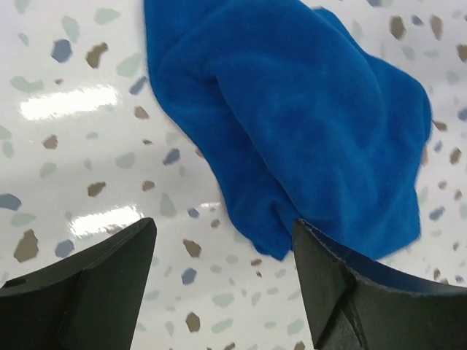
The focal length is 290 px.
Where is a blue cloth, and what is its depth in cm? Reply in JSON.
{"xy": [309, 127], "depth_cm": 20.0}
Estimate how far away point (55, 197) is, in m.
0.21
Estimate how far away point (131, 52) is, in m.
0.20
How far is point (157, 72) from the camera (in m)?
0.21
